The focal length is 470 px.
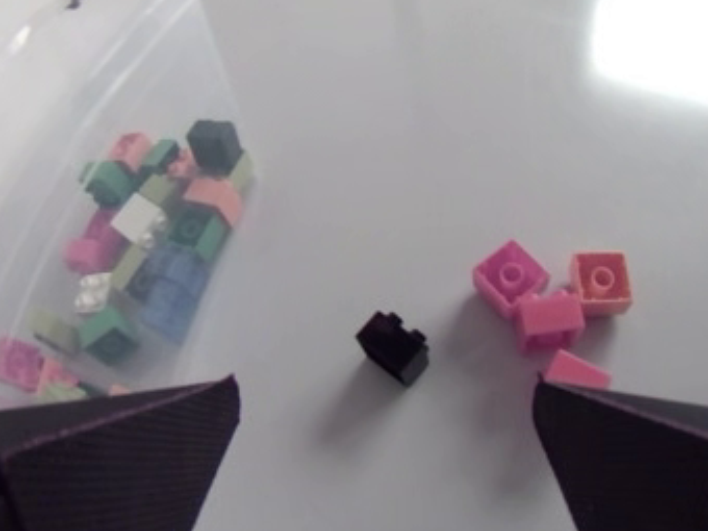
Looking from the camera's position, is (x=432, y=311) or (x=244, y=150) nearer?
(x=432, y=311)

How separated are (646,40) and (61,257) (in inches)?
19.25

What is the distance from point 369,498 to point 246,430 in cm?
8.3

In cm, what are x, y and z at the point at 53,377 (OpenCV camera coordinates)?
(-14.0, 5.1, 18.2)

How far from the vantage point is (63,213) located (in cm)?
17.3

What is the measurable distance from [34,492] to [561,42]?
1.504 feet

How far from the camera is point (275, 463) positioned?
0.248 m

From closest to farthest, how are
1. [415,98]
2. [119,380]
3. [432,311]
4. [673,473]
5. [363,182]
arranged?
[673,473], [119,380], [432,311], [363,182], [415,98]

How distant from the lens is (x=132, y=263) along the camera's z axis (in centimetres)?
23.1

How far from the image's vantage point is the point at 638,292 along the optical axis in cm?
24.6

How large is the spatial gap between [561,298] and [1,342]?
25.9 centimetres

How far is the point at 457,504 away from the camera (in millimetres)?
216

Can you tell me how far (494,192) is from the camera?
0.991 feet

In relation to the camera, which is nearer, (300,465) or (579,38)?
(300,465)

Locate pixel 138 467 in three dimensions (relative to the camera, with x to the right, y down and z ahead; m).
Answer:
(-0.035, 0.032, 0.065)

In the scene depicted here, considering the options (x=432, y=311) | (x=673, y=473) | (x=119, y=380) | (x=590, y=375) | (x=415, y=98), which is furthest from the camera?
(x=415, y=98)

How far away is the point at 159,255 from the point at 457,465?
0.199m

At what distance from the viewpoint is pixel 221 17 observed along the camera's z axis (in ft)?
1.711

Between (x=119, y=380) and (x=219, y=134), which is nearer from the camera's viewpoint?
(x=119, y=380)

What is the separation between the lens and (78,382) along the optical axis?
0.201 metres

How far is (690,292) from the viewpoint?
0.236 meters

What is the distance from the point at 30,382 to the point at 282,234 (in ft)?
0.643

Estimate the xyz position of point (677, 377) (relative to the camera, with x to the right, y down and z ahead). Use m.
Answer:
(0.181, 0.064, 0.215)
